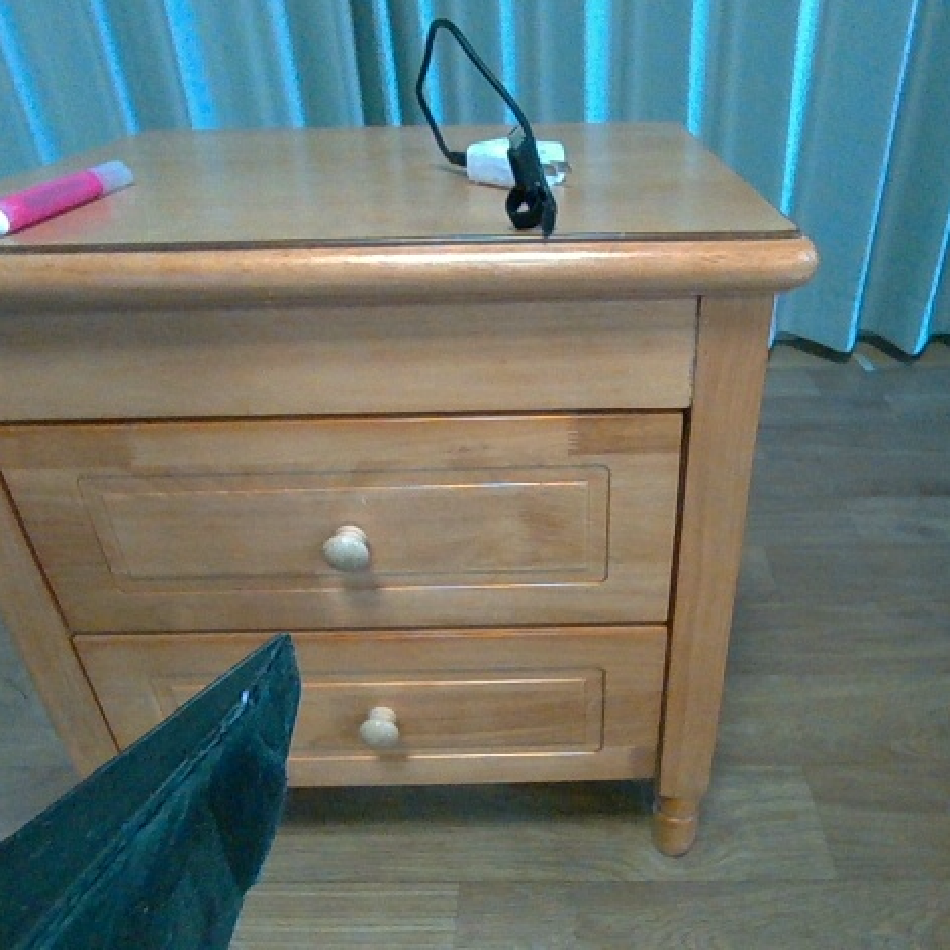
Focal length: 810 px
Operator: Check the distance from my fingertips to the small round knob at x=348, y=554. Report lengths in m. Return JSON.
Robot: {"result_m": 0.360}
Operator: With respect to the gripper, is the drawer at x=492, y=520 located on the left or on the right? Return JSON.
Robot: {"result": "left"}
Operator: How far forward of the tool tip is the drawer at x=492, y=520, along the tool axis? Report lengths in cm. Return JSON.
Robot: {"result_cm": 30.3}
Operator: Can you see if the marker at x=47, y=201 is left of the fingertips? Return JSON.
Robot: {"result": true}
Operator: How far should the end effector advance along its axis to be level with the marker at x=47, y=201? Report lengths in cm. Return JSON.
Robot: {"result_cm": 34.6}
